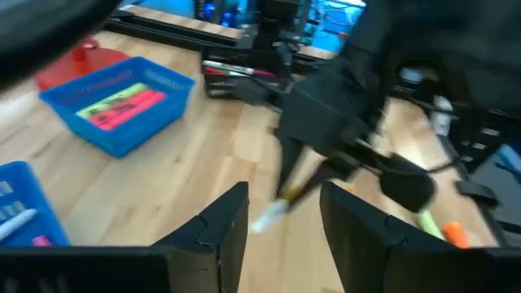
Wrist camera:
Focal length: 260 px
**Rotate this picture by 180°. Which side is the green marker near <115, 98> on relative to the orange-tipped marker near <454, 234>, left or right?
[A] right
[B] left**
[A]

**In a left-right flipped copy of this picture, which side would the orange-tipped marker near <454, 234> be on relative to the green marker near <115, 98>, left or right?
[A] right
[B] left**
[B]

